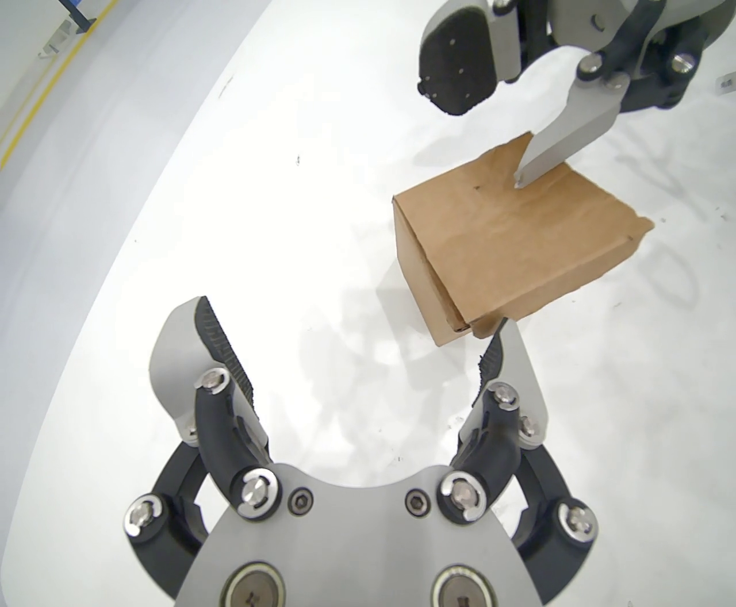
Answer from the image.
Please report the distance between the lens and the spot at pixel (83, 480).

about 22.8 centimetres

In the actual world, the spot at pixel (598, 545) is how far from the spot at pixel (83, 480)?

about 41.4 centimetres

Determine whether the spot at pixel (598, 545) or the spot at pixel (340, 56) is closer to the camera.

the spot at pixel (598, 545)

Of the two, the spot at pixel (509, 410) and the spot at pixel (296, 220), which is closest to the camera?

the spot at pixel (509, 410)

